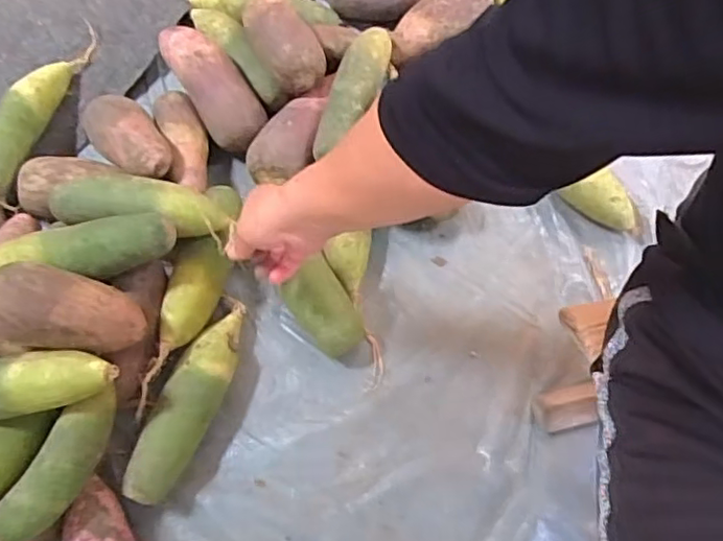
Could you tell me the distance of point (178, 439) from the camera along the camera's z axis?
0.60 meters

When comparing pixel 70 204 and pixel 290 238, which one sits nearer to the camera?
pixel 290 238

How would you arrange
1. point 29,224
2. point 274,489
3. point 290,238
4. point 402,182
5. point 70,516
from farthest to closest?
1. point 29,224
2. point 274,489
3. point 70,516
4. point 290,238
5. point 402,182

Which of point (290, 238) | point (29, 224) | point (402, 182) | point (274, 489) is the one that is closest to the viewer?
point (402, 182)

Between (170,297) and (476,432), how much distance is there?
34.2 cm

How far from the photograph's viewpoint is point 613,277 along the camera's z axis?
27.75 inches

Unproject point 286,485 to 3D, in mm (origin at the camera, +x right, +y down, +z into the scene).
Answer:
(-75, 216, 624)

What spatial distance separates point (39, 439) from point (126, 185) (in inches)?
10.14

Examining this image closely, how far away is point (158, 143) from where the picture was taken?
0.68 m

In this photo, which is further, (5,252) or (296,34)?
(296,34)

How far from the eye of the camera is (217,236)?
655 millimetres

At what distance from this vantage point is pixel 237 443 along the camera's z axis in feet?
2.10

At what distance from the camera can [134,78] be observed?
2.693 ft

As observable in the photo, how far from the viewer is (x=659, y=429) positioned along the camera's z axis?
1.099 ft

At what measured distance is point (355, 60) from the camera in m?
0.72

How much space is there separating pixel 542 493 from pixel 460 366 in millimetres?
149

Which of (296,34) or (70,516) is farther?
(296,34)

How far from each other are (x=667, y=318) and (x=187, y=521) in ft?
1.59

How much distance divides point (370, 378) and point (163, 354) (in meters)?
0.21

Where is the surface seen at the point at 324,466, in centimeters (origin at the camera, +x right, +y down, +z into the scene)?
(-3.8, 19.9, 63.1)

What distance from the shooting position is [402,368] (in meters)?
0.66

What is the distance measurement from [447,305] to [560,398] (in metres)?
0.15

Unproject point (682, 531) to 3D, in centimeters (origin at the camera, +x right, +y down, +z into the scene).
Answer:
(15.6, 12.7, 30.0)
